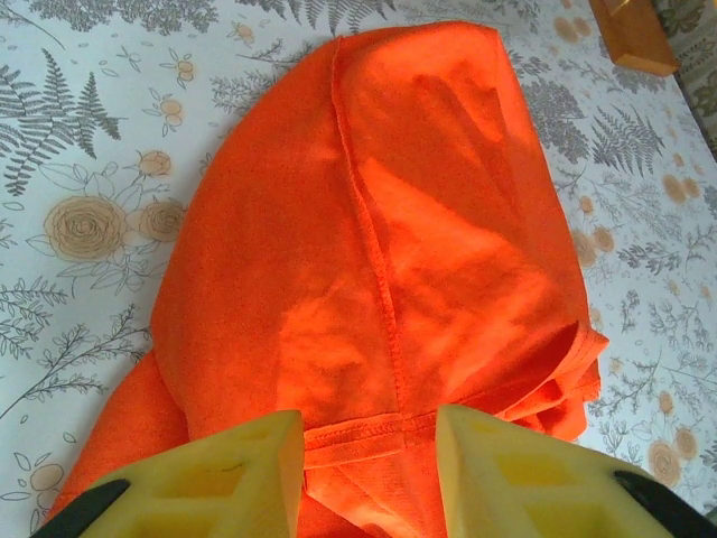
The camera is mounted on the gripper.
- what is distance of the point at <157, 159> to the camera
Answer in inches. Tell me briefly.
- About 10.8 inches from the camera.
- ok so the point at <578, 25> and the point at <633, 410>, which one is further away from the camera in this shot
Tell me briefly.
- the point at <578, 25>
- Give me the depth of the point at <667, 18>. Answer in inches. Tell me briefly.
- 26.7 inches or so.
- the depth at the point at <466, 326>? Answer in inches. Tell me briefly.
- Looks like 10.9 inches.
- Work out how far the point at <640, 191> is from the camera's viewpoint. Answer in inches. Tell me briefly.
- 19.5 inches.
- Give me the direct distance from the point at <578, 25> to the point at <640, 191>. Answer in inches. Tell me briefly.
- It's about 9.4 inches.
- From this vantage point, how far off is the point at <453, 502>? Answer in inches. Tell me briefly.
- Looks like 3.1 inches.
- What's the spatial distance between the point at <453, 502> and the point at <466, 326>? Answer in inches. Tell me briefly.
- Straight line: 8.1 inches.
